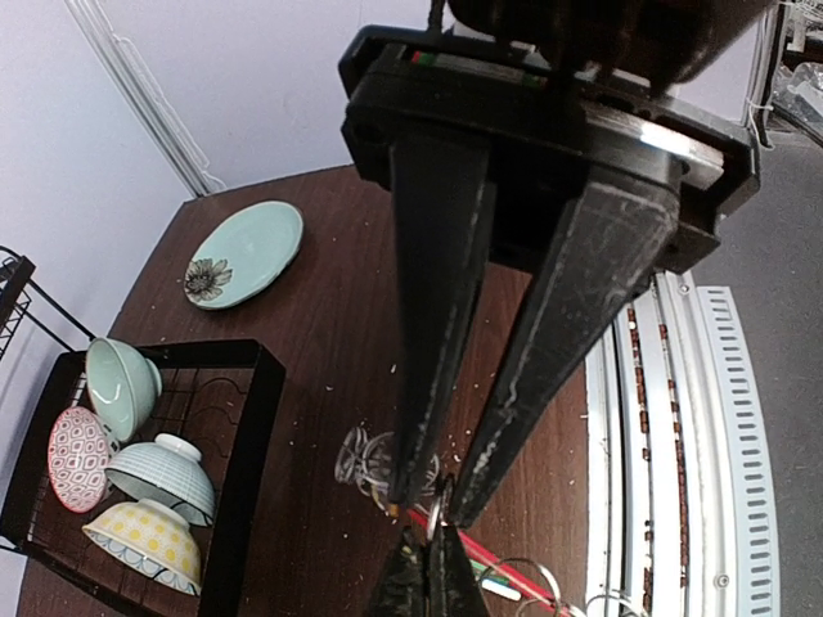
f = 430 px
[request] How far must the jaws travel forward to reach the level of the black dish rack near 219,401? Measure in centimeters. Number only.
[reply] 28.6
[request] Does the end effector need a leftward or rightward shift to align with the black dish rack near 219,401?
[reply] left
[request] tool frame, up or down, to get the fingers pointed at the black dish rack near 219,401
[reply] down
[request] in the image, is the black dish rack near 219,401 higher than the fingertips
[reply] yes
